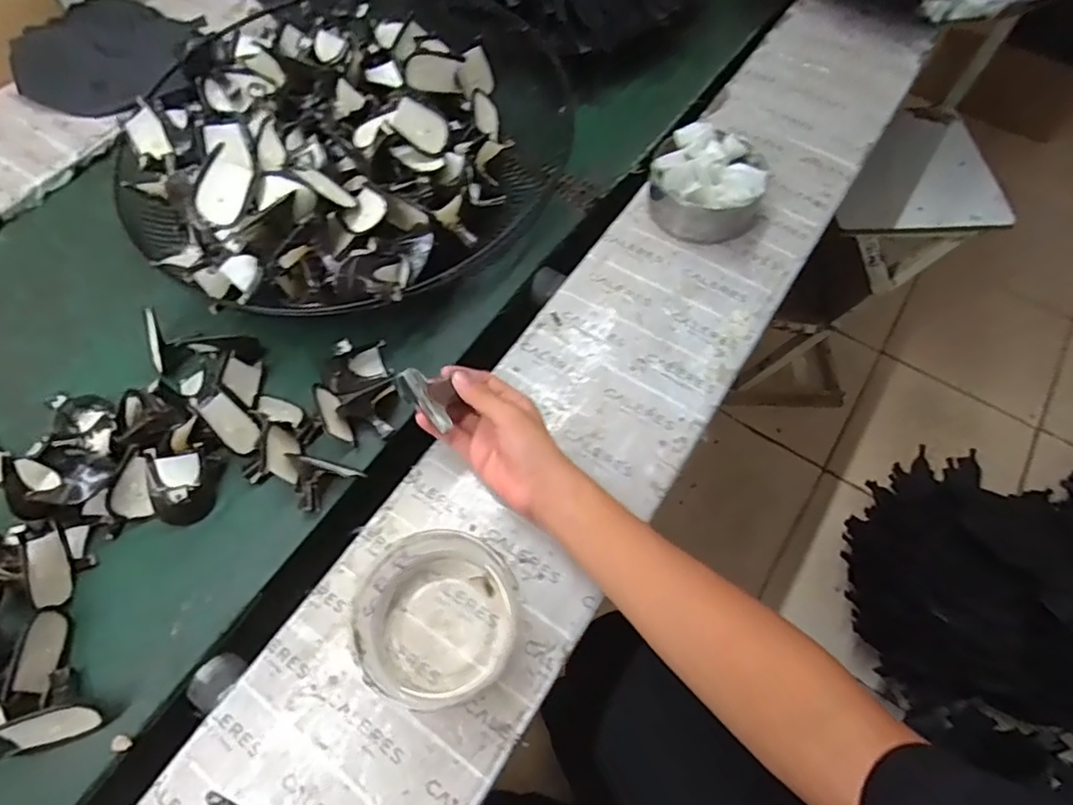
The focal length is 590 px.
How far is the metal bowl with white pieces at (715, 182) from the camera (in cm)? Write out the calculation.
Opposite edges: (706, 121), (706, 244)
Real size ≈ 13.1 cm
Size in the image = 244 − 121 = 123 px
Distance = focal length × real size ÷ size in the image = 590 × 13.1 ÷ 123 = 62.8 cm
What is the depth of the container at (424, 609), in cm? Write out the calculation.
Opposite edges: (434, 529), (434, 710)
Real size ≈ 13.4 cm
Size in the image = 710 − 529 = 181 px
Distance = focal length × real size ÷ size in the image = 590 × 13.4 ÷ 181 = 43.7 cm
